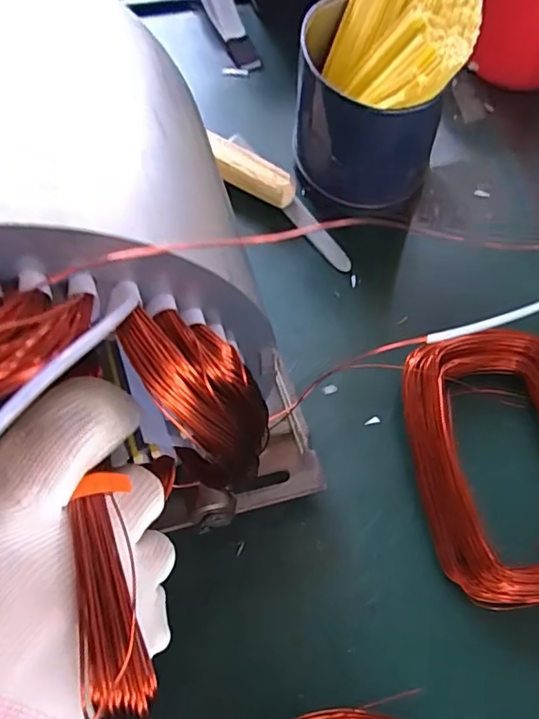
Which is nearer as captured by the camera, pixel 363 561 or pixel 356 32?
pixel 363 561

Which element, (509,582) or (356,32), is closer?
(509,582)

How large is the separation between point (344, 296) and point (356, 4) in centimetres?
16.7

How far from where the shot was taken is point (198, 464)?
229mm

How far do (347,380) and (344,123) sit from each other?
0.175 meters

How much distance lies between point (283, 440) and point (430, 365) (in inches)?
4.32

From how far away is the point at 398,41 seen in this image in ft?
1.255

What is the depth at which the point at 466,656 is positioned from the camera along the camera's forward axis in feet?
0.795

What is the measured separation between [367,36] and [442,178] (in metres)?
0.111

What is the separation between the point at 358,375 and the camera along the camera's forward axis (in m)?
0.349

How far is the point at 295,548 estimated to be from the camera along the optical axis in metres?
0.285

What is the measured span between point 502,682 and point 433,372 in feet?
0.628

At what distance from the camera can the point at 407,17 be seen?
0.381m

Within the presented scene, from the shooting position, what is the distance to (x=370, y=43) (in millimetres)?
397

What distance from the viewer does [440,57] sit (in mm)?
357

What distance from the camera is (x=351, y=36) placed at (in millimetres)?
407

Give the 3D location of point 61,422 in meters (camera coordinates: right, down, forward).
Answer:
(-0.058, 0.023, 0.158)

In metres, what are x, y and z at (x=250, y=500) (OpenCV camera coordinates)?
(-0.009, 0.082, 0.274)

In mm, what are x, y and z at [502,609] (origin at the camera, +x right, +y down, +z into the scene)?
(138, 147, 260)

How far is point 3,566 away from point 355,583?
0.184 meters
